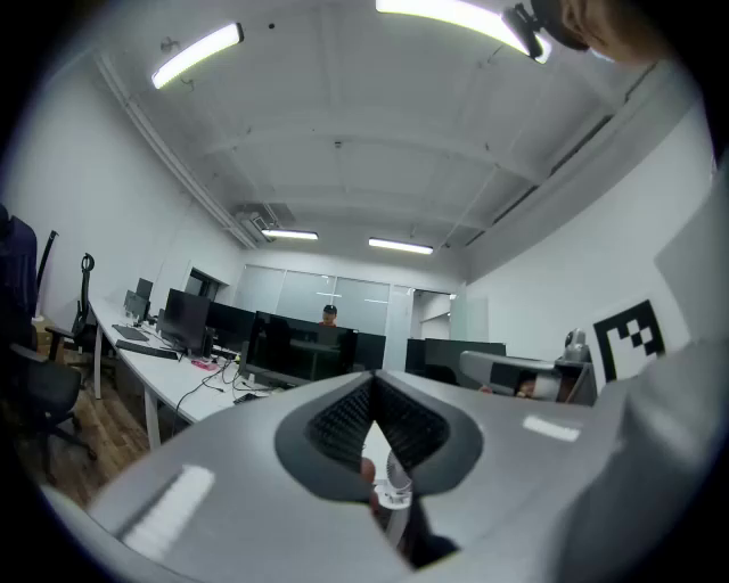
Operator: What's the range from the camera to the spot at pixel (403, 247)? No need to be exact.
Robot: about 294 cm
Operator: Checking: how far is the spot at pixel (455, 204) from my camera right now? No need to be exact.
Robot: about 268 cm
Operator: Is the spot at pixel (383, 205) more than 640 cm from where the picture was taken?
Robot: no
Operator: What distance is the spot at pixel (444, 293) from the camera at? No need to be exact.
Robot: about 353 cm
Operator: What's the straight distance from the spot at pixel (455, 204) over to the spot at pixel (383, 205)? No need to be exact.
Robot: about 129 cm
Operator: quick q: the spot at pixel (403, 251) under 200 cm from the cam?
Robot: no
